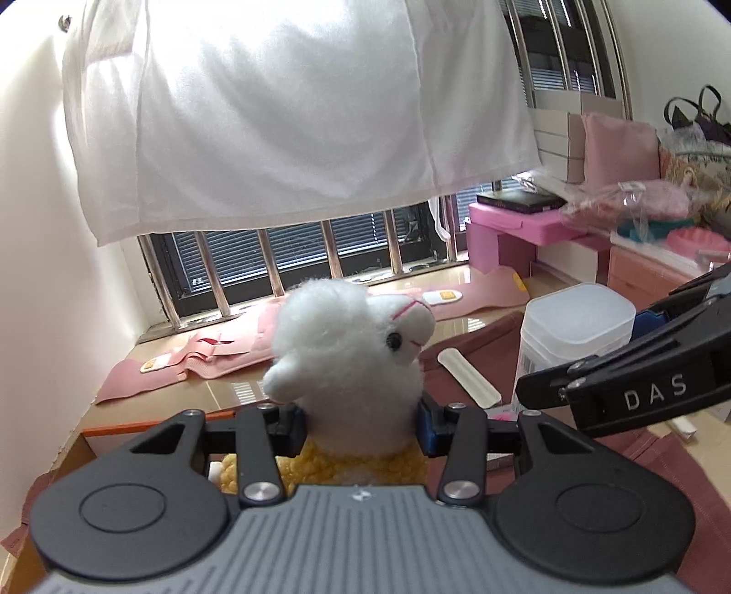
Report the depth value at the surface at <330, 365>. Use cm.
The estimated depth of the surface at <330, 365> from the camera is 10.6 cm.
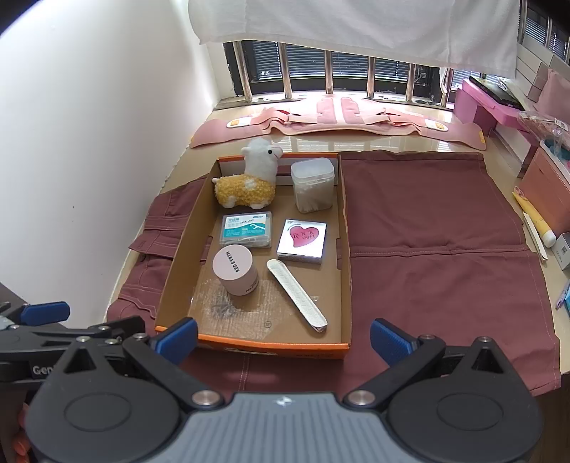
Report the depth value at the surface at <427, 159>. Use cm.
The estimated depth of the surface at <427, 159> from the camera is 50.5 cm.
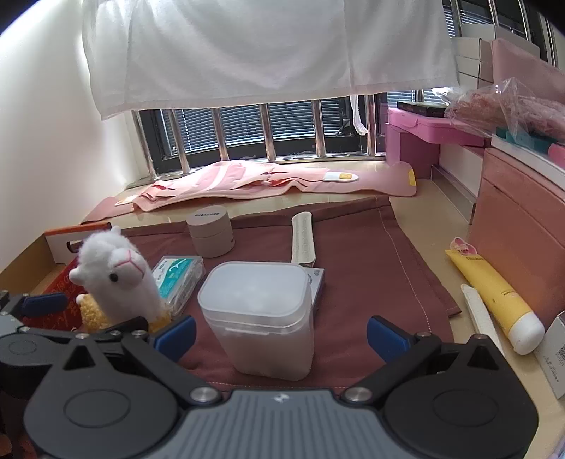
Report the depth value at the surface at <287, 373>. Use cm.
The estimated depth of the surface at <287, 373> from the camera is 17.2 cm.
